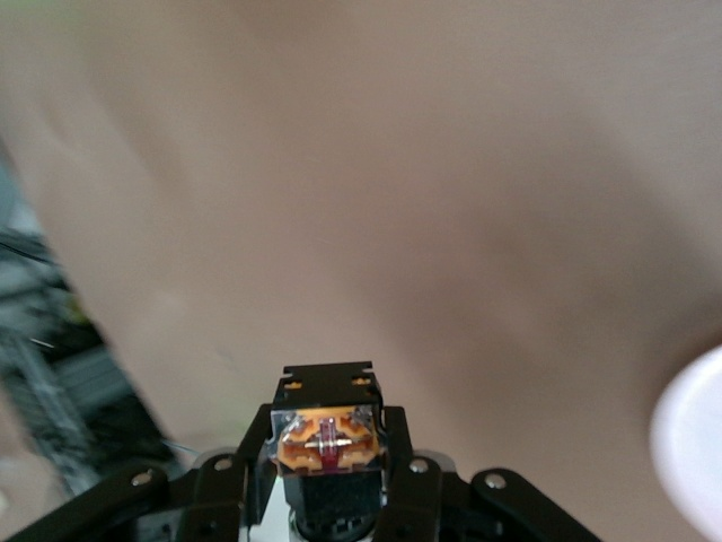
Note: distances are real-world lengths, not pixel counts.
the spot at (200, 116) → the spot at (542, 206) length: 14.3 inches
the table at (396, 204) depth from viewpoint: 14.8 inches
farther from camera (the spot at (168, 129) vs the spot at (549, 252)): The spot at (168, 129)
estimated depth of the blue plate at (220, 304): Can't see any blue plate
